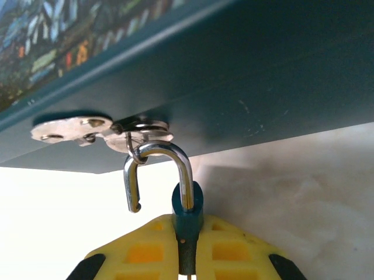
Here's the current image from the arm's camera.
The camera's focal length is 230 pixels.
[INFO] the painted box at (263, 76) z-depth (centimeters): 4.9
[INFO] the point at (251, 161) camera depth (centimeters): 9.4
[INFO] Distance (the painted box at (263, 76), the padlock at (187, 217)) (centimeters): 4.9
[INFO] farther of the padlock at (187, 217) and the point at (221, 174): point at (221, 174)
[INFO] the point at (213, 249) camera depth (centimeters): 7.0
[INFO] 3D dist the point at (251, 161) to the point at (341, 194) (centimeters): 3.2
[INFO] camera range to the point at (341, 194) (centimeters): 7.5
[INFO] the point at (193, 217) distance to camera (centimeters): 7.4
